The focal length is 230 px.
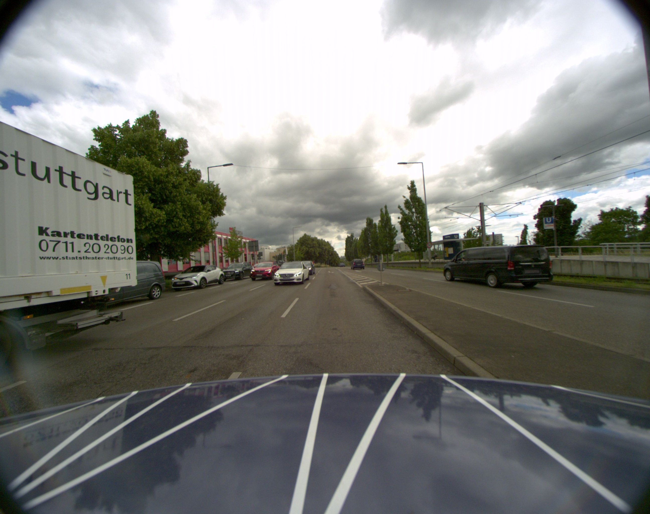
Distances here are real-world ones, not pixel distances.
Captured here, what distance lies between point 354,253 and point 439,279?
54797 mm

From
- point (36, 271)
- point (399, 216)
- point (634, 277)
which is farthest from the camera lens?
point (399, 216)

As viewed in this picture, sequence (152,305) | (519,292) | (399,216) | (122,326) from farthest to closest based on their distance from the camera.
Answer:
(399,216), (152,305), (519,292), (122,326)

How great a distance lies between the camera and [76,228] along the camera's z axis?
4233 mm

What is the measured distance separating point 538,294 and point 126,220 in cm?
1367

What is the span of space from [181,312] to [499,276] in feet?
41.1

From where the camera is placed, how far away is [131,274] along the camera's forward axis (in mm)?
5329

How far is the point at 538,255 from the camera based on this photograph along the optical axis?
8.21 metres

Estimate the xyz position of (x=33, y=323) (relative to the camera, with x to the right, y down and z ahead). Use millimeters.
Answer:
(-5397, 1170, 4216)

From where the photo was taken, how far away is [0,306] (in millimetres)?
3208

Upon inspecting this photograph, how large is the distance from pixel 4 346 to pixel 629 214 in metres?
90.2

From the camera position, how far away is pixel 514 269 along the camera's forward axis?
8.90 metres

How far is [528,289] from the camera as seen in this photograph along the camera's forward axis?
9941 mm

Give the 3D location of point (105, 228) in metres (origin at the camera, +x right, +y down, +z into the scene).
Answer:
(-4.61, -0.64, 4.76)

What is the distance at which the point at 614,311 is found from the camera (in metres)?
6.13

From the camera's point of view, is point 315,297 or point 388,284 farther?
point 388,284

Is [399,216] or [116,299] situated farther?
[399,216]

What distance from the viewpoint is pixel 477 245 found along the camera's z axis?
145 feet

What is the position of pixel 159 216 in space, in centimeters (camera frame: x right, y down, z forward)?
(-903, -230, 1233)

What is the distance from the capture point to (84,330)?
4.32 m

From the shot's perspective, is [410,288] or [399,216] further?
[399,216]

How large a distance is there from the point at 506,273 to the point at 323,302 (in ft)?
25.0

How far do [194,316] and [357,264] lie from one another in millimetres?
27151
